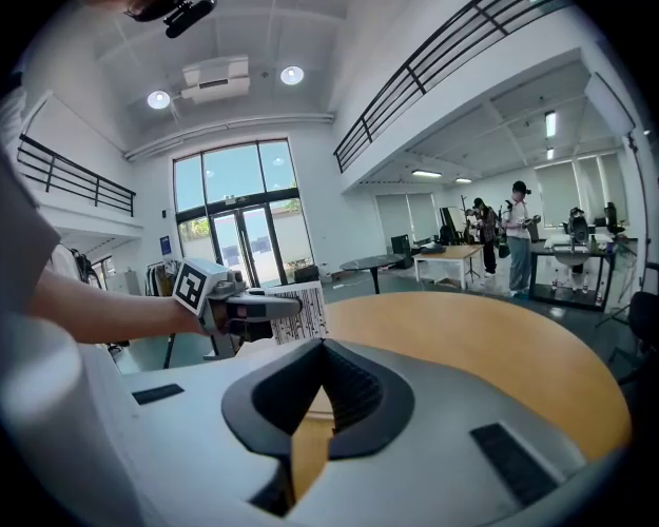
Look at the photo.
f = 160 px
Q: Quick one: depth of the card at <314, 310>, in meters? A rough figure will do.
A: 0.2
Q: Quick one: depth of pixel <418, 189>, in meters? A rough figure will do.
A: 5.3
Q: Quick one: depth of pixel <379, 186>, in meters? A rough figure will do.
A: 4.6
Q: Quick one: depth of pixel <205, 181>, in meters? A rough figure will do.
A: 3.2
